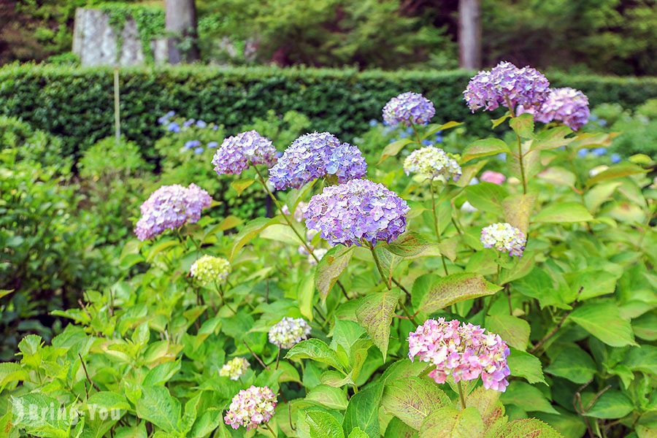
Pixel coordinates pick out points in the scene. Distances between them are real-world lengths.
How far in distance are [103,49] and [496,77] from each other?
9.38 m

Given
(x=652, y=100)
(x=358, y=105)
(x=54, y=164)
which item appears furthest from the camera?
(x=652, y=100)

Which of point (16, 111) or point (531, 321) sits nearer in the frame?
point (531, 321)

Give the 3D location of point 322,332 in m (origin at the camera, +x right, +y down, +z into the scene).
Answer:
(-0.02, 0.29, 1.21)

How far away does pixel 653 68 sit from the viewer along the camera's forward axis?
1245cm

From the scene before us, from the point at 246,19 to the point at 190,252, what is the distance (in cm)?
837

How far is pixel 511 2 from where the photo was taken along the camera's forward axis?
11789mm

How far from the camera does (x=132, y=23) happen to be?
29.8 ft

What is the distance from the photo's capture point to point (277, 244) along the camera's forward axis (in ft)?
8.35

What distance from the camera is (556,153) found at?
1.55 meters

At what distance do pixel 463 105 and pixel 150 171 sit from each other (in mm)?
4601

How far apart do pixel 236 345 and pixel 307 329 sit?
10.0 inches

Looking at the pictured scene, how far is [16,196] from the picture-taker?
1.78 meters

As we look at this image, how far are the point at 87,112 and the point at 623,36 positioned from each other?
43.9ft

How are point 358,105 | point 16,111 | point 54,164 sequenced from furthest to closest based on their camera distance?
point 358,105
point 16,111
point 54,164

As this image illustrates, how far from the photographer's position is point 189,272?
54.4 inches

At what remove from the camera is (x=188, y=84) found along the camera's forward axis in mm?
5609

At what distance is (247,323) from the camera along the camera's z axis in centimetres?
126

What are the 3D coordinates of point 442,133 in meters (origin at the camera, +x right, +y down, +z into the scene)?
(1.41, -1.06, 5.82)

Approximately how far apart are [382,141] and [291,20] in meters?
4.93

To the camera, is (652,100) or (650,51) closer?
(652,100)

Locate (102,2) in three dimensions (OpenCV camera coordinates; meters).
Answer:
(-4.20, -4.02, 8.68)

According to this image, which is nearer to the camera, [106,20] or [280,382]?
[280,382]
